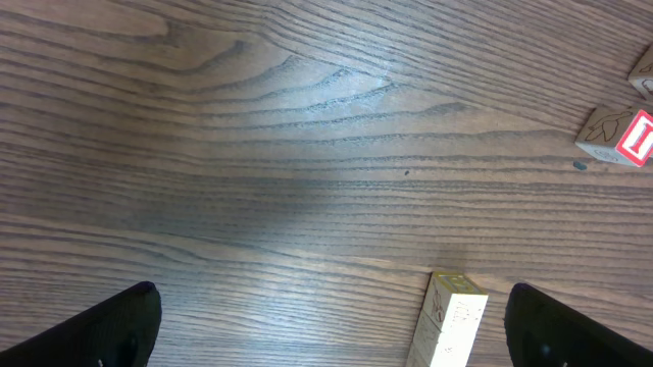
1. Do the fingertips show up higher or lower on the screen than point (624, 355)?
higher
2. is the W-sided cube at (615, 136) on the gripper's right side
yep
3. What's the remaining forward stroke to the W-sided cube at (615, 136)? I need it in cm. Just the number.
14.2
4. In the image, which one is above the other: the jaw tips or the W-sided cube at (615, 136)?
the W-sided cube at (615, 136)
